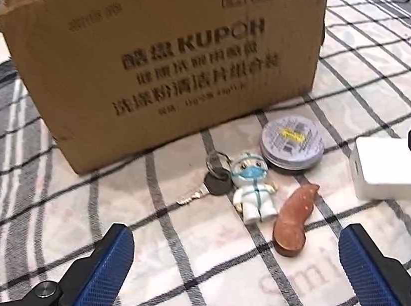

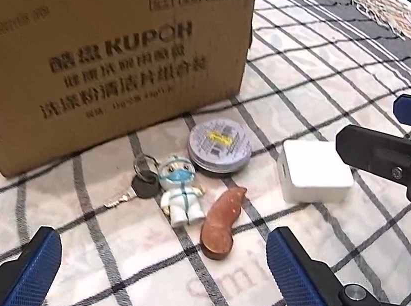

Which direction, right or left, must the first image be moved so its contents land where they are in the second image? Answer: left
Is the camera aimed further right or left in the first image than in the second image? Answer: left
